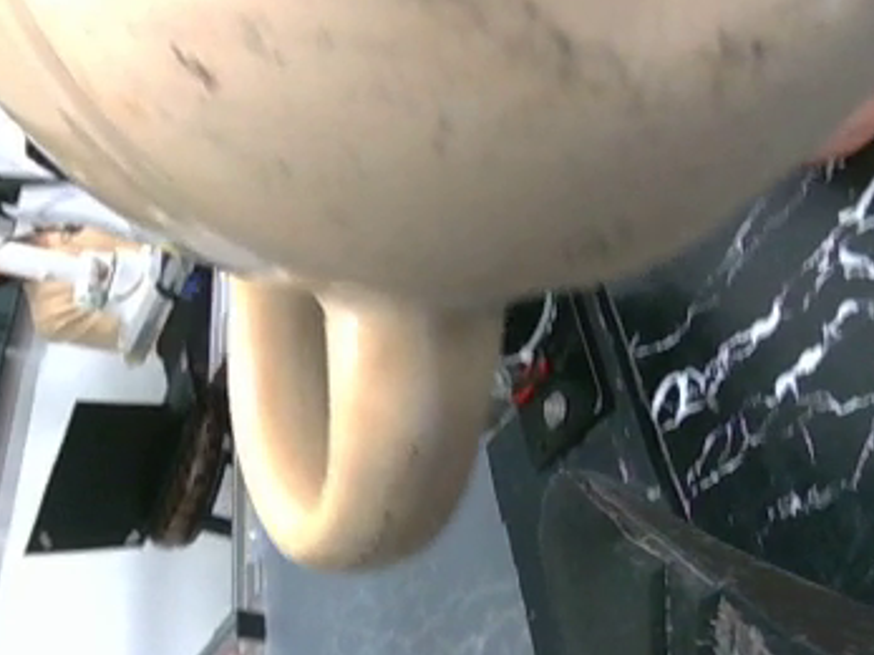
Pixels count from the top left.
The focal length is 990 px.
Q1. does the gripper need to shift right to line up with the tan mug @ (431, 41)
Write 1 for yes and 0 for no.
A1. 1

